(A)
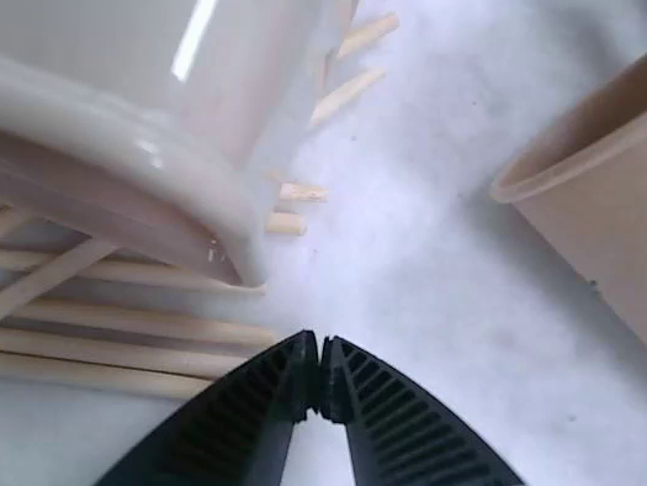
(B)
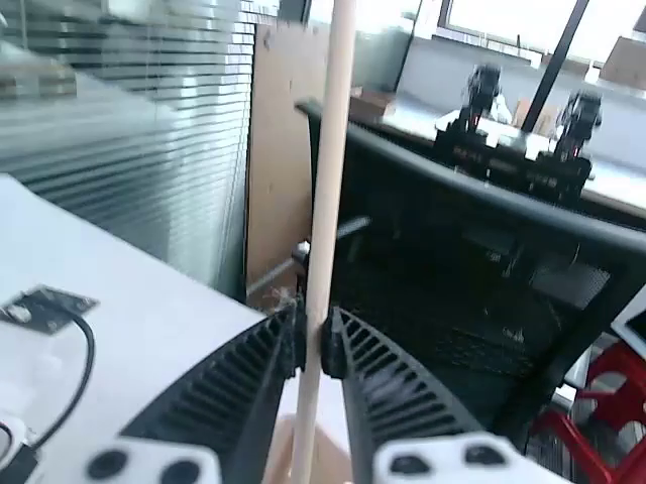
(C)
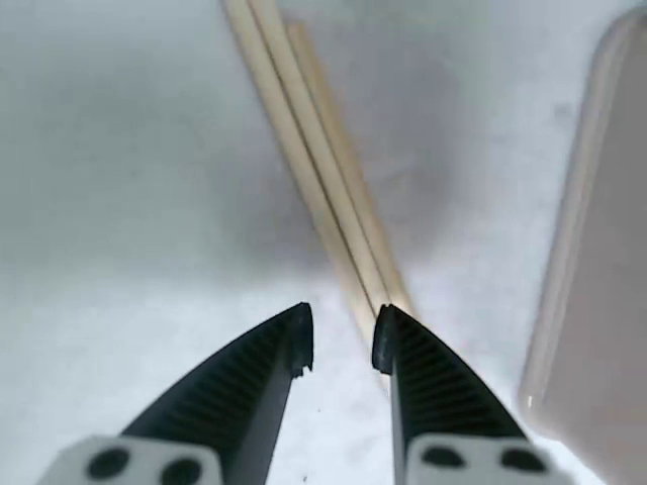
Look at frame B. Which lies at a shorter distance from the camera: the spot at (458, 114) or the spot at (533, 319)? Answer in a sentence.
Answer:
Between the spot at (458, 114) and the spot at (533, 319), the one more in the foreground is the spot at (533, 319).
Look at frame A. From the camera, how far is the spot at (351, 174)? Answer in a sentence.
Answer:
The spot at (351, 174) sits 0.161 metres from the camera.
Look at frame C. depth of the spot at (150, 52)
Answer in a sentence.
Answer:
Along the camera's viewing axis, the spot at (150, 52) is 0.123 metres out.
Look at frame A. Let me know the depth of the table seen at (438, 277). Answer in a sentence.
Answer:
The table seen at (438, 277) sits 0.159 metres from the camera.
